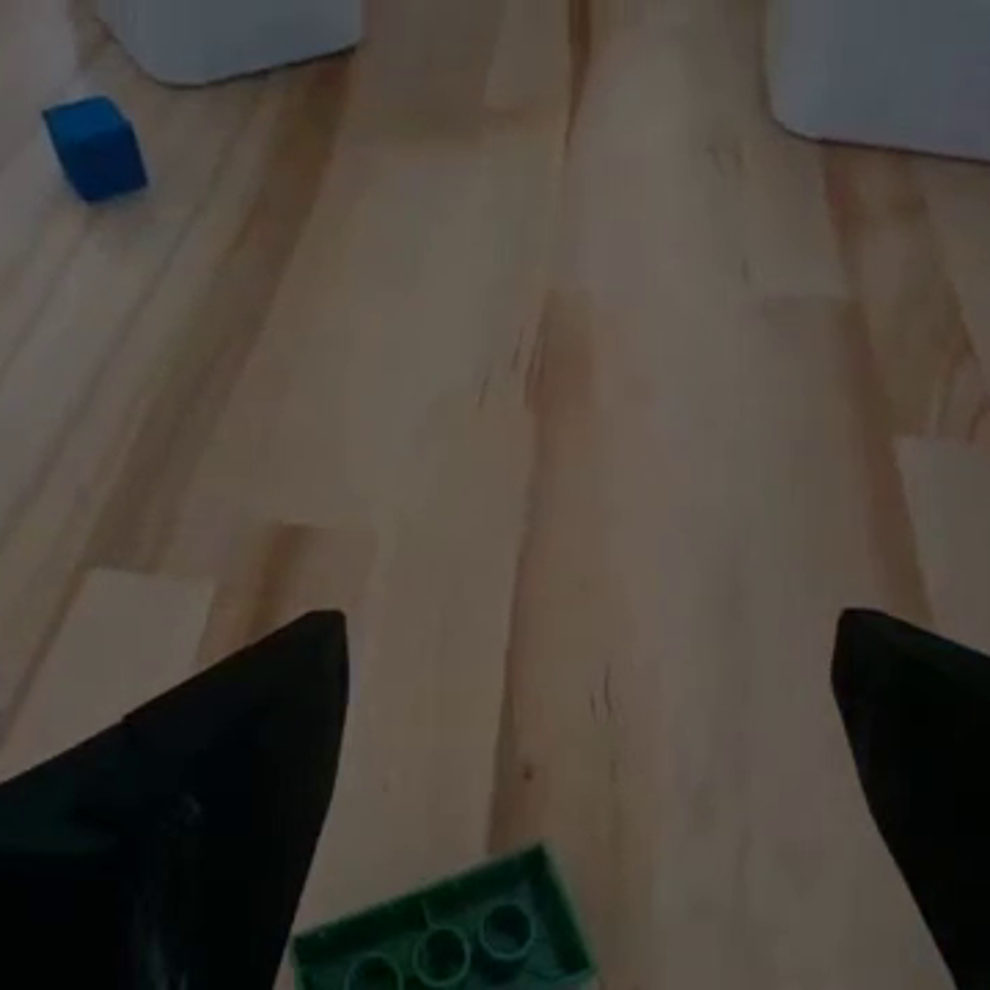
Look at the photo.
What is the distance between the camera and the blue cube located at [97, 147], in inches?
14.9 inches
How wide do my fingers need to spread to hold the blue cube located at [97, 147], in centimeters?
3.4 centimeters
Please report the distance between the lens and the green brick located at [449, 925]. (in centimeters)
20.3 centimeters
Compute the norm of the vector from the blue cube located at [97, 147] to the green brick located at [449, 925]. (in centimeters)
34.6 centimeters
